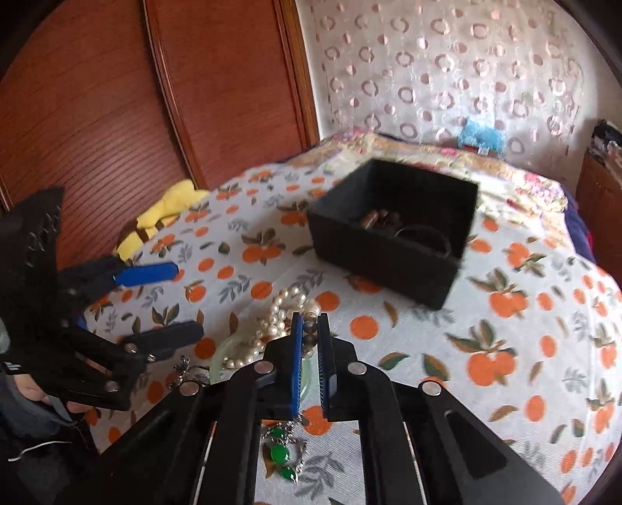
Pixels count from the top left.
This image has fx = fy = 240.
**Question:** Estimate the distance from the camera to the surface at (457, 373).
A: 22 cm
B: 13 cm
**Answer:** B: 13 cm

**Question:** Camera-wise, the surface at (266, 205) or the green-stone pendant at (282, 455), which is closer?
A: the surface at (266, 205)
B: the green-stone pendant at (282, 455)
**Answer:** B: the green-stone pendant at (282, 455)

**Question:** depth from camera for the surface at (207, 209)
A: 113 cm
B: 63 cm
C: 36 cm
**Answer:** C: 36 cm

**Question:** So how far away from us is the surface at (277, 156) in this picture?
A: 75 cm
B: 115 cm
C: 48 cm
D: 176 cm
**Answer:** B: 115 cm

**Question:** depth from camera for the surface at (222, 222)
A: 31 cm
B: 22 cm
C: 45 cm
D: 15 cm
**Answer:** A: 31 cm

